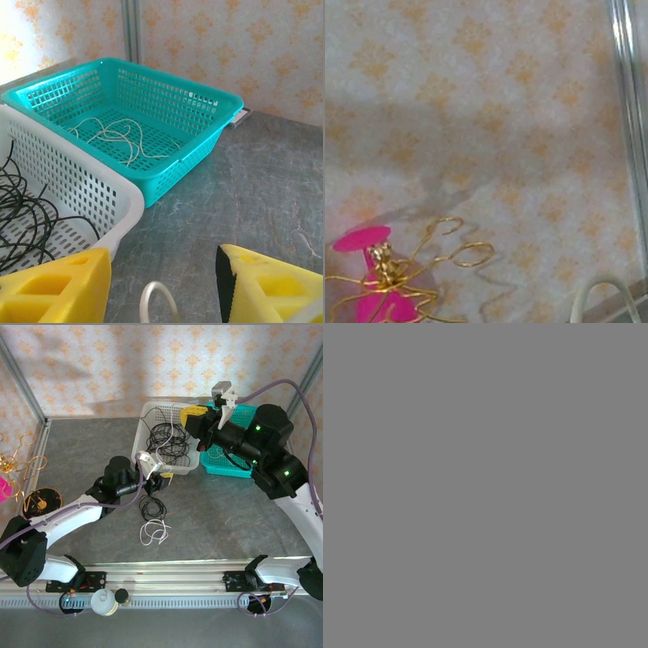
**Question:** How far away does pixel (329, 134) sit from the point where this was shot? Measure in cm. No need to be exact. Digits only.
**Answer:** 71

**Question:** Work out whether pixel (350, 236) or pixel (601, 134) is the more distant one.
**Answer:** pixel (601, 134)

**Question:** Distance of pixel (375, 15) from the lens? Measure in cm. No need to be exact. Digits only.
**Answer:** 70

